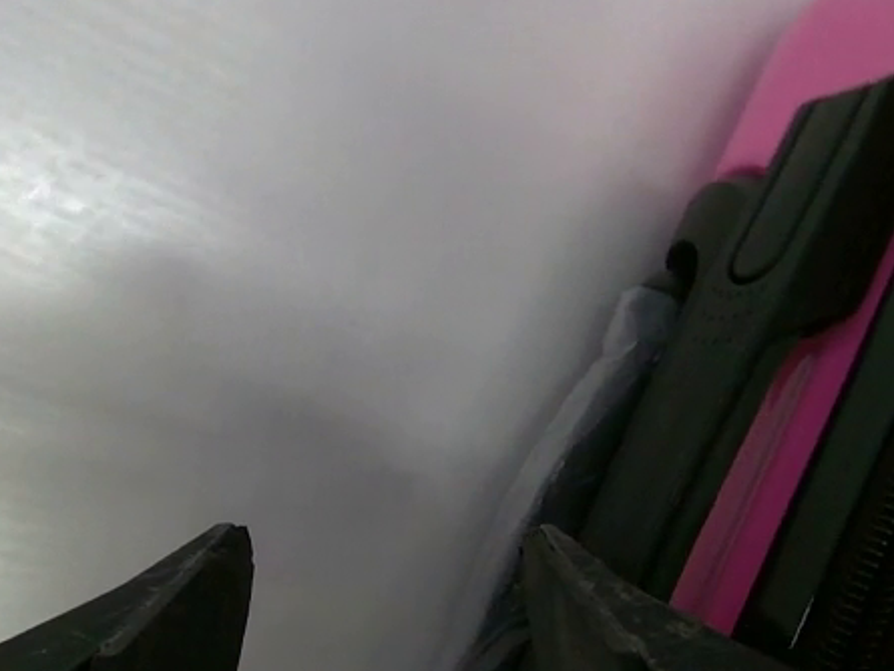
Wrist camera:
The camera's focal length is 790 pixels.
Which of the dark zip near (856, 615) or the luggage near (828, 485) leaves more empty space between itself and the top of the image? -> The dark zip
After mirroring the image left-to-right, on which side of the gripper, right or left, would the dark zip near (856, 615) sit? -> Left
